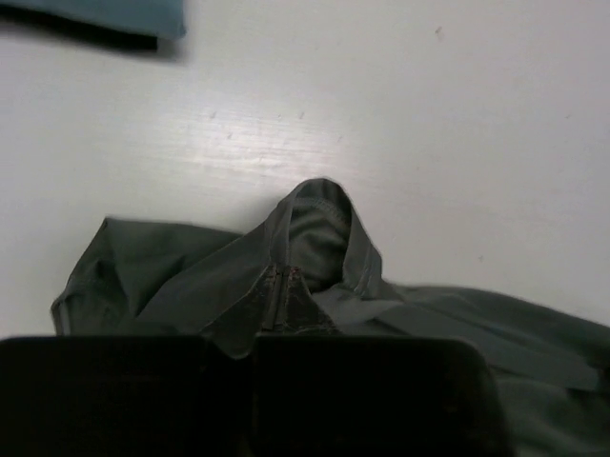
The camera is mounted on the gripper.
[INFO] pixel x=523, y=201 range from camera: 13.7 inches
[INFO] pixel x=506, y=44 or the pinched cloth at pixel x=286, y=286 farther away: Pixel x=506, y=44
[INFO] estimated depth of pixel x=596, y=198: 14.4 inches
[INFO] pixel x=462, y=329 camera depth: 13.1 inches
